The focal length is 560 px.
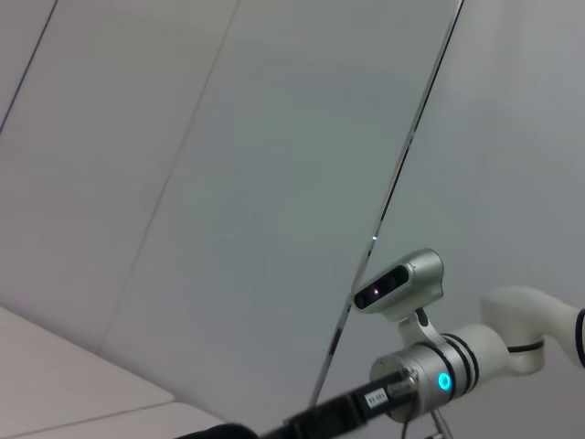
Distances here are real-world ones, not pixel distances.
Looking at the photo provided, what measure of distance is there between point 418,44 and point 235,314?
0.504 meters

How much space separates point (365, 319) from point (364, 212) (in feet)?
0.524

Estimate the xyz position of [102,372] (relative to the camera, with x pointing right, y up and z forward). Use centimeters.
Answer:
(-27.5, -22.4, 84.1)

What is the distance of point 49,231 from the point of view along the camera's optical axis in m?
0.980

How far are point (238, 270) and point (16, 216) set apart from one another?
1.413 feet

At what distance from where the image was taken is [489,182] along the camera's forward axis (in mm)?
806

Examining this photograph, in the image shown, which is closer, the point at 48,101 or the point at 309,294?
the point at 309,294

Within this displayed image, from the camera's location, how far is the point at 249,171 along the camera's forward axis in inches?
35.50

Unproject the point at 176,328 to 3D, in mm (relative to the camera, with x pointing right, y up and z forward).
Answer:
(-175, -169, 893)

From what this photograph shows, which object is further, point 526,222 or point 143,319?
point 143,319

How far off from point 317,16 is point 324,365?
0.552m

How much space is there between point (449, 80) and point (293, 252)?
0.350 metres

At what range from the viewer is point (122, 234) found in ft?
3.096

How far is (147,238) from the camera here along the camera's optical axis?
3.055 feet

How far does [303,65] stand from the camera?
904 mm

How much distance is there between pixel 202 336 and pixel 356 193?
1.077ft

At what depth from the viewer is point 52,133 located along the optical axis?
3.309 feet

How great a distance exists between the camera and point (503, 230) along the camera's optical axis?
0.790 metres

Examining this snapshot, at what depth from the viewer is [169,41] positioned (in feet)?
3.196

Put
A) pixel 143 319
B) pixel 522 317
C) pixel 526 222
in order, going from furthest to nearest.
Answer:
pixel 143 319
pixel 526 222
pixel 522 317

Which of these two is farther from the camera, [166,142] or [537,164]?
[166,142]

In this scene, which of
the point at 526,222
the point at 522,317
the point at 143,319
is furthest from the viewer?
the point at 143,319

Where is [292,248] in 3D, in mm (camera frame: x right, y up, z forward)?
(9, -39, 863)
